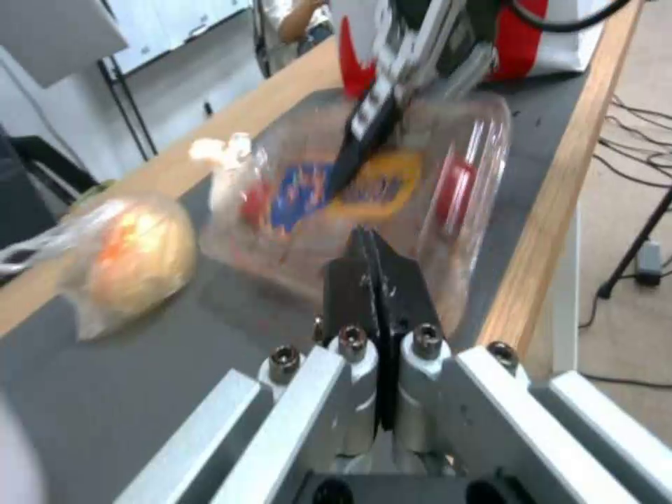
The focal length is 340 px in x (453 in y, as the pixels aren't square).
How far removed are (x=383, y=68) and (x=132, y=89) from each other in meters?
2.943

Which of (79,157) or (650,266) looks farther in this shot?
(79,157)

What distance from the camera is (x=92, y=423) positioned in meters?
0.211

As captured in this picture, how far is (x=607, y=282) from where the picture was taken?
0.997 meters

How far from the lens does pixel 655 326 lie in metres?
0.900

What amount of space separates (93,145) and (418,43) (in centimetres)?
289.2

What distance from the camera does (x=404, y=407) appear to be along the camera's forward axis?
9.2 cm

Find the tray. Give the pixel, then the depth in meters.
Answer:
(379, 189), 0.234 meters

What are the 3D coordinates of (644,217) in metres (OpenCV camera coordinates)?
(1.075, -0.095, 1.165)

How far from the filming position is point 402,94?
233mm

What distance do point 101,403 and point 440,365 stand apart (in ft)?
0.753

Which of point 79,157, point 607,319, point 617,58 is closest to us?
point 617,58

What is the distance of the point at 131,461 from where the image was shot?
18.3 centimetres

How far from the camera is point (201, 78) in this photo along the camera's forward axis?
2.962 metres

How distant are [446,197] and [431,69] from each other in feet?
0.231

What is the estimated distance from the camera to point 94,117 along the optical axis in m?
2.396

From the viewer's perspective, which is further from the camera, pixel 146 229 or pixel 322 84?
pixel 322 84

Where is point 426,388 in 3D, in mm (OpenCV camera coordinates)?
(23, 26, 86)
